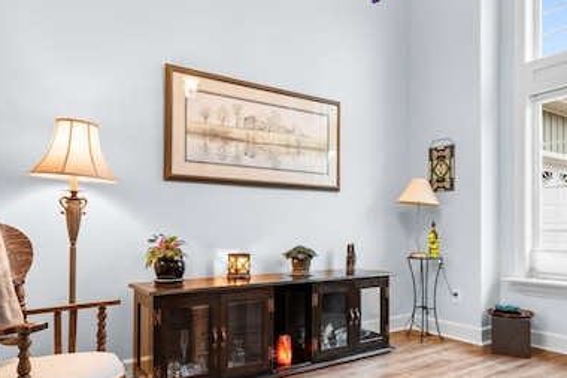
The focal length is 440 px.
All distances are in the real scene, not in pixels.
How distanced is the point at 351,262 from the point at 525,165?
1803mm

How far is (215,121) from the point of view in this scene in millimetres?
3424

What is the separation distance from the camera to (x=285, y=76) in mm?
3856

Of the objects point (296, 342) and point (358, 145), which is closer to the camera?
point (296, 342)

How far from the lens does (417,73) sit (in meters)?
4.61

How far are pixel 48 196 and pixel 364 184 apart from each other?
8.77ft

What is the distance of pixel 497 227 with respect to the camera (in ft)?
13.1

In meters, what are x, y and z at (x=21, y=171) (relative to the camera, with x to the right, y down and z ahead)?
(-1.57, -0.10, 2.76)

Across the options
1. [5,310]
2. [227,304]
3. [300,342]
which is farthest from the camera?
[300,342]

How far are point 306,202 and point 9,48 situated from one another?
2.32 metres

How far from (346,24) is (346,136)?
1039mm

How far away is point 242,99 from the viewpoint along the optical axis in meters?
3.56

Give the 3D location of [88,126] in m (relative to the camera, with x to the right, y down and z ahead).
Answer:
(-1.08, -0.34, 2.57)

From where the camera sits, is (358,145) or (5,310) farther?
(358,145)

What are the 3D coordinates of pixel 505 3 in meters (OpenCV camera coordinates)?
(2.05, -1.69, 4.16)

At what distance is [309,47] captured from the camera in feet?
13.2

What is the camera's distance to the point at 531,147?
12.8 feet

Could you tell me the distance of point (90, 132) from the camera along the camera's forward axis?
2.56 metres

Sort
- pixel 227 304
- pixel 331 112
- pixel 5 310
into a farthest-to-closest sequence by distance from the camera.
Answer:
pixel 331 112
pixel 227 304
pixel 5 310

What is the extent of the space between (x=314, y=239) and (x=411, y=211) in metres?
1.23

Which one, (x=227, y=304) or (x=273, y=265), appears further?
(x=273, y=265)

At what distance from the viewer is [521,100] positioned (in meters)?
3.95

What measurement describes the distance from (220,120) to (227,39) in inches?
25.4
